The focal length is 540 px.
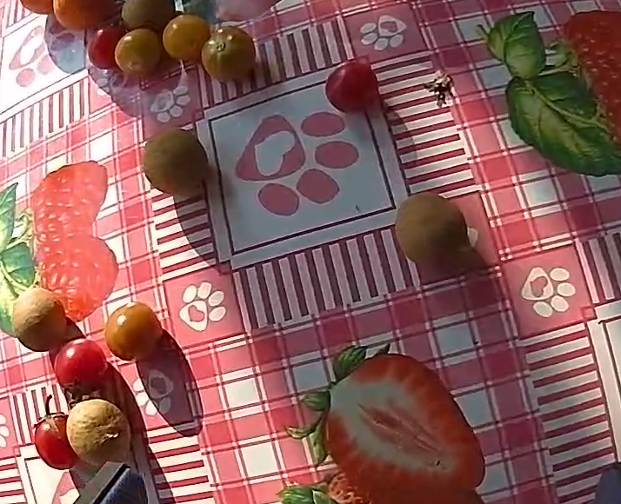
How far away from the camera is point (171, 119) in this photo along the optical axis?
22.3 cm

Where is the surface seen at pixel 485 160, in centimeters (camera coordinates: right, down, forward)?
(6.4, -3.5, 18.9)

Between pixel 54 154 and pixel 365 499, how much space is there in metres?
0.207

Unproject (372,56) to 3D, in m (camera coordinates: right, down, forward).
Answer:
(0.024, -0.080, 0.208)

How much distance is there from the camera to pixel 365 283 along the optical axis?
19.0cm

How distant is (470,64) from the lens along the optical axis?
0.652 ft

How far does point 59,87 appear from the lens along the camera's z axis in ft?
0.805

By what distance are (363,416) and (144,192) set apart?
127mm

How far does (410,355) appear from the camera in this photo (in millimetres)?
181

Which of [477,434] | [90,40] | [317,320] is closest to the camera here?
[477,434]

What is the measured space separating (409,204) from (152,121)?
0.121 metres

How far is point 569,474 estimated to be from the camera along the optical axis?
0.522 feet

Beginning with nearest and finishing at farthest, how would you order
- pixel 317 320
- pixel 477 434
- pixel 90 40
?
pixel 477 434
pixel 317 320
pixel 90 40

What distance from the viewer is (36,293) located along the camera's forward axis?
0.659ft

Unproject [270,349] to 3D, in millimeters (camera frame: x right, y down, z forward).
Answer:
(-15, 35, 192)

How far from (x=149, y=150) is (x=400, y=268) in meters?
0.105

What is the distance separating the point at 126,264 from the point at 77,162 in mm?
61

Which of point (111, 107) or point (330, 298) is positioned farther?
point (111, 107)

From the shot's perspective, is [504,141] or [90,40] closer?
[504,141]

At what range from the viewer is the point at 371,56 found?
0.208 meters

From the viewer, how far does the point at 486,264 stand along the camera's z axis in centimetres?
18.1

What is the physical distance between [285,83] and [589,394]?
6.61 inches

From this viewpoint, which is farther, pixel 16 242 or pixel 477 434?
pixel 16 242
